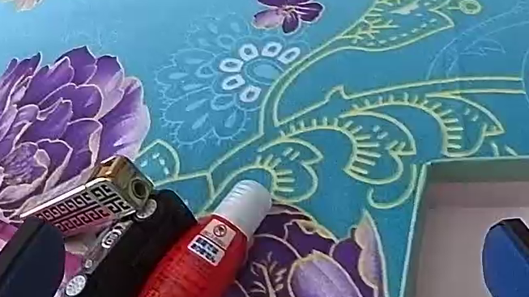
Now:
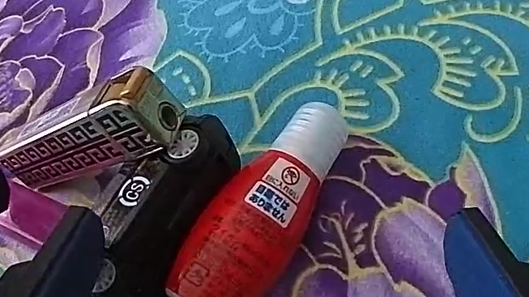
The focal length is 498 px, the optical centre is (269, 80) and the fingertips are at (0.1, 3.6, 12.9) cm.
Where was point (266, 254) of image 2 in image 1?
[203, 286]
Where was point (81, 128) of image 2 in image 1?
[80, 196]
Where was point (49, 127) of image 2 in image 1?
[59, 195]
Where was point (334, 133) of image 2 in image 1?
[260, 203]
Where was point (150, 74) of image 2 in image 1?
[126, 161]
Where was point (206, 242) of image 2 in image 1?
[161, 276]
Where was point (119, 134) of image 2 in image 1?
[106, 201]
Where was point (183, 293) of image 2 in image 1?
out of view
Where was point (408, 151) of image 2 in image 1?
[320, 216]
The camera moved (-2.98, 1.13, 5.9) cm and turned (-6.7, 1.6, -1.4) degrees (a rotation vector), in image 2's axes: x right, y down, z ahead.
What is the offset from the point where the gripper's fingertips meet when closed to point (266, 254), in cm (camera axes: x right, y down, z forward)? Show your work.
Match in image 1: (203, 286)
Lens distortion: large, but it has little effect on this depth
Without the rotation = (203, 286) rotated by (6.7, -1.6, 1.4) degrees = (188, 220)
Parallax in x = 188 - 266 = -78 px
Pixels from centre = 188 - 269 = -81 px
Depth = (focal length × move right - pixels from centre × move ahead) / parallax = (498 × (-2.98) - (-81) × 5.9) / (-78) = (-1484.04 - (-477.9)) / (-78) = -1006.14 / (-78) = 12.9 cm
Right of the camera ≈ -0.1 cm
Down from the camera ≈ 4.7 cm
From the fingertips = (right, down, depth) - fingertips = (-0.1, 4.7, 12.9) - (0.1, 3.6, 12.9) = (-0.2, 1.1, 0.0) cm
Between the fingers? yes
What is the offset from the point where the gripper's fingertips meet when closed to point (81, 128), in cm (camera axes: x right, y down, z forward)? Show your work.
Match in image 1: (80, 196)
Lens distortion: too large to triangulate
Estimated depth ≈ 13.4 cm
Right of the camera ≈ -5.4 cm
Down from the camera ≈ 1.4 cm
From the fingertips = (right, down, depth) - fingertips = (-5.4, 1.4, 13.4) - (0.1, 3.6, 12.9) = (-5.5, -2.2, 0.5) cm
Between the fingers? no
